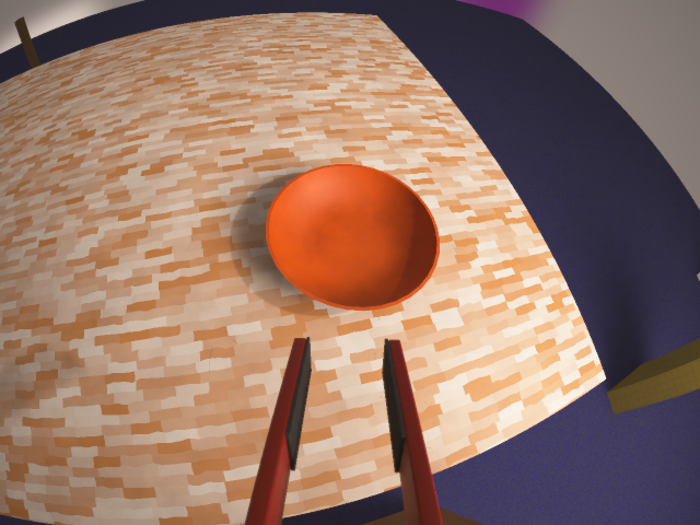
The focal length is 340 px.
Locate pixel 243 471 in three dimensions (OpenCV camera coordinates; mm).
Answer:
(-81, 159, 212)

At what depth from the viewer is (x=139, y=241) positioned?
0.29 metres

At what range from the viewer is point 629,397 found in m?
1.03

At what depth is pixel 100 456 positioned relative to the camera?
0.19 m

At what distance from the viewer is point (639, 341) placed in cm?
133.5

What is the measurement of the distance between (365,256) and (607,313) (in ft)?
5.69

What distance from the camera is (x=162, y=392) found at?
0.23 meters

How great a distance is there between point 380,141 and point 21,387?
0.49 m

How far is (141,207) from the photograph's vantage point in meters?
0.31

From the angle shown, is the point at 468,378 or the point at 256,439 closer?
the point at 256,439

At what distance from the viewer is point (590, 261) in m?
1.54

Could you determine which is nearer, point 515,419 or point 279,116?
point 515,419

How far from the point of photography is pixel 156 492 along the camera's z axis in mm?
188

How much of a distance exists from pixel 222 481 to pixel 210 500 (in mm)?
19

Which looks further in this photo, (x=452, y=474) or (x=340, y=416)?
(x=452, y=474)

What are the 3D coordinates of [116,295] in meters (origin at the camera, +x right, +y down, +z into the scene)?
(-0.218, 0.031, 0.261)

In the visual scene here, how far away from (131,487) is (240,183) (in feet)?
1.03

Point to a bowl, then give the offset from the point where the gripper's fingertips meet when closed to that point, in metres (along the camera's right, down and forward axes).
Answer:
(352, 237), offset (0.004, -0.055, 0.216)
